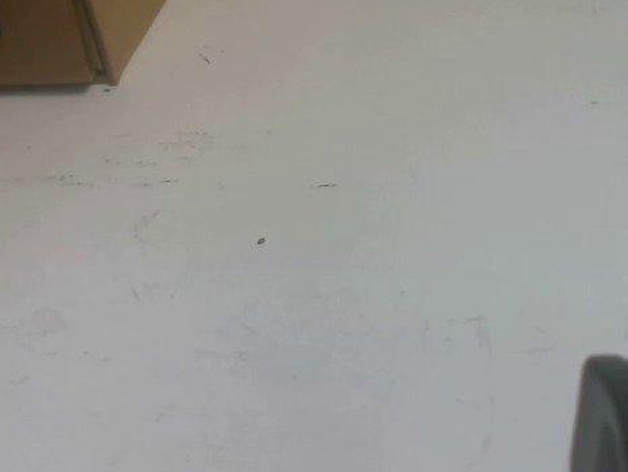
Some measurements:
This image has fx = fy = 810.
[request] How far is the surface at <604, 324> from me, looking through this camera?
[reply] 25.8 cm
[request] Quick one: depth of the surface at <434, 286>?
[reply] 27.6 cm
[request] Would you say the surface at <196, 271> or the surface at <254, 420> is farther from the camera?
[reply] The surface at <196, 271>
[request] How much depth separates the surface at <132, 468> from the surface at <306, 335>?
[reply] 3.5 cm
